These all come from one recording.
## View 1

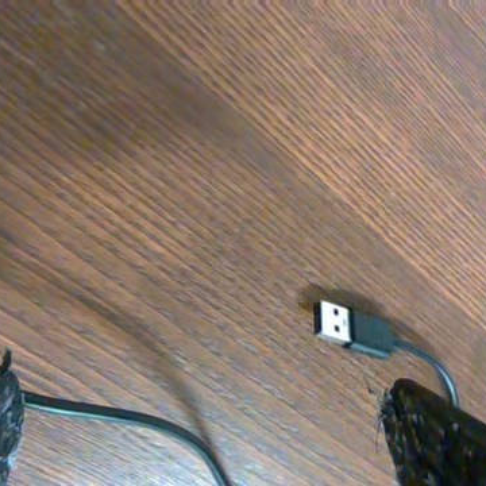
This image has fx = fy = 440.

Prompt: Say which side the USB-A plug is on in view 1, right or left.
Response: Right.

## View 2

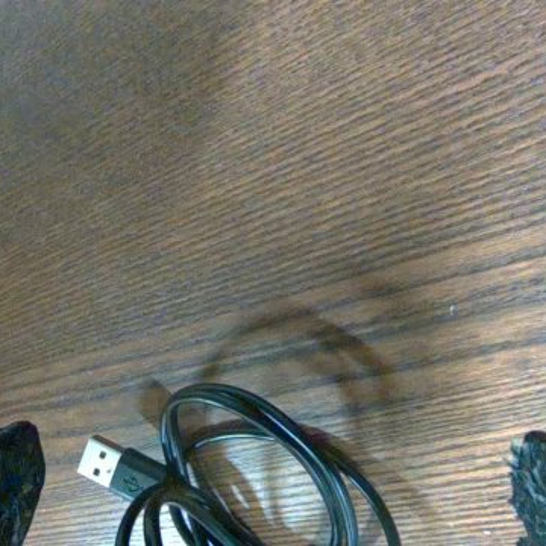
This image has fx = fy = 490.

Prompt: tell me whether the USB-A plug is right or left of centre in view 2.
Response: Left.

